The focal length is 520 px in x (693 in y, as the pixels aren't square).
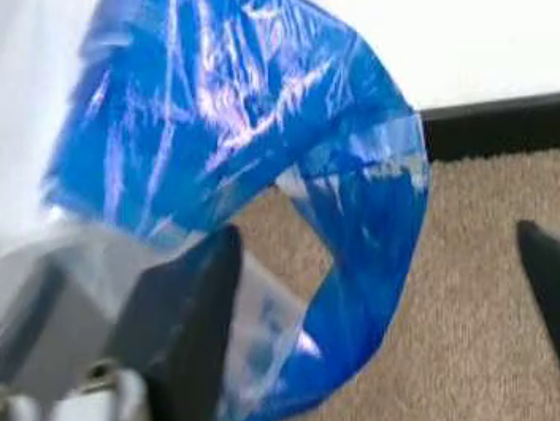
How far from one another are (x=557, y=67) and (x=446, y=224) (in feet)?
0.51

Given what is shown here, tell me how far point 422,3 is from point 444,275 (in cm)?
17.5

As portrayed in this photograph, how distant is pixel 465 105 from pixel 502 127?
0.04 meters

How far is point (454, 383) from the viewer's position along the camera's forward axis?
385mm

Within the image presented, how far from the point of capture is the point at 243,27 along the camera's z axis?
0.13 m

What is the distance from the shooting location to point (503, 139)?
50.3cm

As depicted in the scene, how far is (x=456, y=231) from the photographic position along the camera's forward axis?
46.9 centimetres

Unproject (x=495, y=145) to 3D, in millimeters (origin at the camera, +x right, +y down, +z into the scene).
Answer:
(219, -50, 507)

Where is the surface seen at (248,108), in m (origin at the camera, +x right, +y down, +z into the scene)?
(-0.007, -0.018, 0.125)

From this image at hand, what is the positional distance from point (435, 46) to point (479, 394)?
0.23m

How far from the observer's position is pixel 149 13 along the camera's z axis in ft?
0.41

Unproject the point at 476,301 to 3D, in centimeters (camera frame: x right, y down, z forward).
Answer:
(16.9, 5.8, 42.4)

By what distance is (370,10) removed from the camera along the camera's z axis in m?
0.43

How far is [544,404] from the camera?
0.37 metres

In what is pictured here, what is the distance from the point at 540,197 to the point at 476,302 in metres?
0.12

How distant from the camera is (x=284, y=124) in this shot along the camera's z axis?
0.13 meters

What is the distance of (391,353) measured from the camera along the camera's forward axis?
40.6cm
